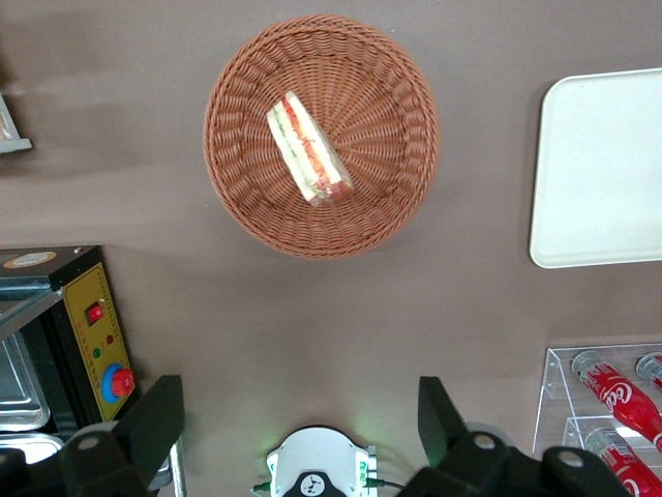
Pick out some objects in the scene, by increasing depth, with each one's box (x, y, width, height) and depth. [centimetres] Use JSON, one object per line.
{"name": "wrapped sandwich", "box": [267, 91, 87, 115], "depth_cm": 44.6}
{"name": "brown wicker basket", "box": [204, 16, 236, 243], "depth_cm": 51.7}
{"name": "red cola bottle", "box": [572, 350, 90, 101], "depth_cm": 54.0}
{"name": "white tray", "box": [530, 69, 132, 199], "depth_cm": 56.5}
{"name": "red cola bottle", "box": [584, 428, 78, 69], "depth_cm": 56.9}
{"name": "clear plastic bin", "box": [533, 344, 129, 133], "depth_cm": 70.0}

